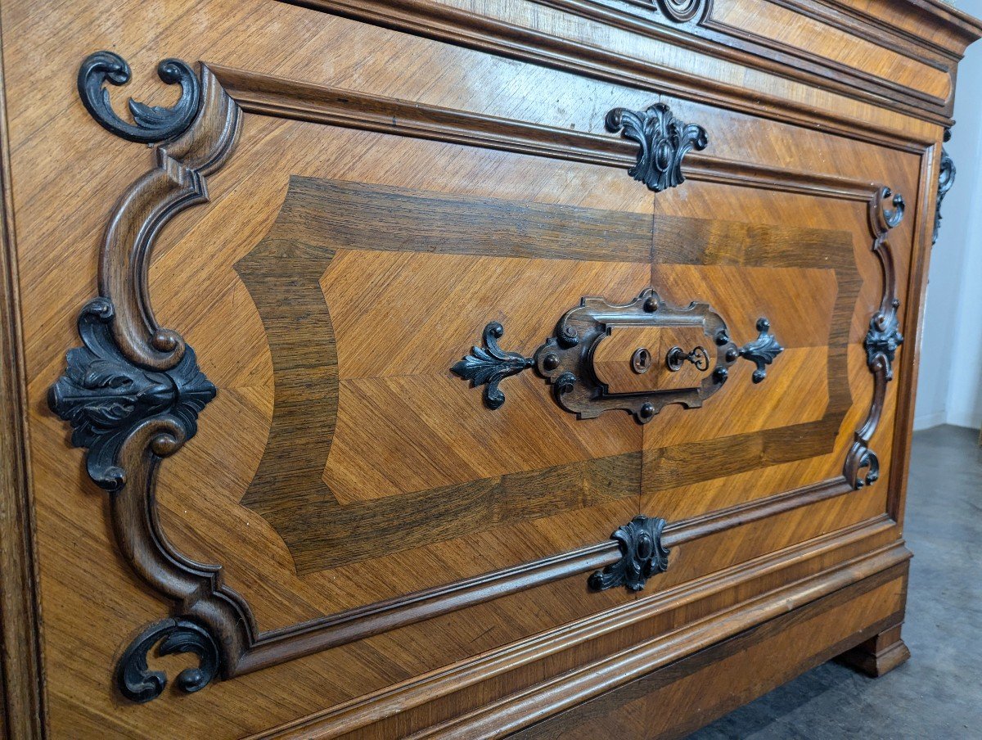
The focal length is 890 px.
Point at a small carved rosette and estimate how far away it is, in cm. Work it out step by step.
Pixel: (634, 555)
Edge pixels: (605, 589), (664, 520)
Span in pixels = sqrt((664 - 605)^2 + (589 - 520)^2) = 91 px
True span ≈ 9.5 cm
Depth = focal length * true span / span in pixels = 890 * 9.5 / 91 = 92.9 cm
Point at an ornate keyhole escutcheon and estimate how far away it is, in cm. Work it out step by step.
Pixel: (607, 349)
Edge pixels: (451, 367), (781, 347)
Span in pixels = sqrt((781 - 451)^2 + (367 - 347)^2) = 331 px
True span ≈ 32.2 cm
Depth = focal length * true span / span in pixels = 890 * 32.2 / 331 = 86.6 cm
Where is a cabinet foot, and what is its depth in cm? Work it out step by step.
Pixel: (877, 653)
Edge pixels: (840, 662), (905, 645)
Span in pixels = sqrt((905 - 840)^2 + (662 - 645)^2) = 67 px
True span ≈ 9.3 cm
Depth = focal length * true span / span in pixels = 890 * 9.3 / 67 = 123.5 cm
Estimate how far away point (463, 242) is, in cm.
77.7
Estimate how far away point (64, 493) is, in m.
0.637
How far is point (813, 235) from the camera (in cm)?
104.6
